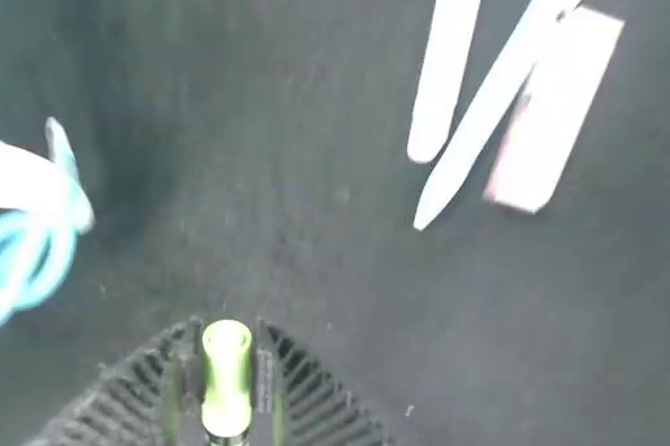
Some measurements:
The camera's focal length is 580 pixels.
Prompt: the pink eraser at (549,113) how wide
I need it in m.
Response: It's about 0.024 meters across.

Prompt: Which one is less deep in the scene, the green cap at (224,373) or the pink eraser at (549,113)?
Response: The green cap sits closer.

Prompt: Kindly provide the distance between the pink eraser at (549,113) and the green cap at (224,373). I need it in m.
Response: About 0.150 meters.

